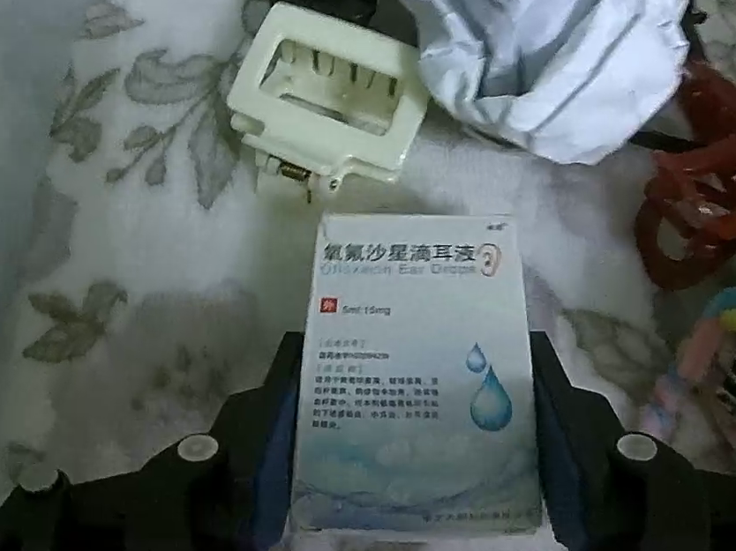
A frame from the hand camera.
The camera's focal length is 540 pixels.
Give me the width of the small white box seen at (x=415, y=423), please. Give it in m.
Something like 0.045 metres.
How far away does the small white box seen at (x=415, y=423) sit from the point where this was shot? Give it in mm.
It's about 96 millimetres away.
